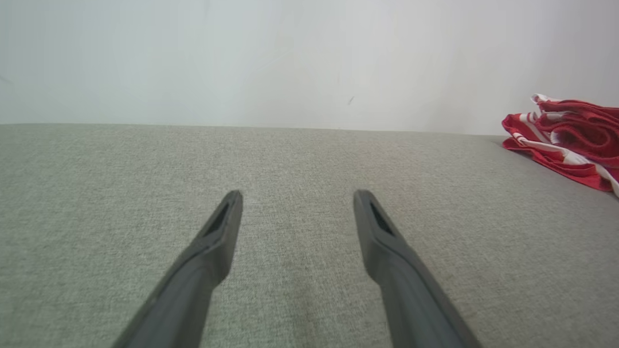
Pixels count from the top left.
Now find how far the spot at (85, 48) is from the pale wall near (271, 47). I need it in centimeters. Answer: 26.1
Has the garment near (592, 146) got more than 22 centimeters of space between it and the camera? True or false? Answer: true
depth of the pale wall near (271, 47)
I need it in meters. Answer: 0.429
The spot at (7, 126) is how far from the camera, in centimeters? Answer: 24.9
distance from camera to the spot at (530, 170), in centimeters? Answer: 32.7
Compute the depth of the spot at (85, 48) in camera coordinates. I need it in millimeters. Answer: 357
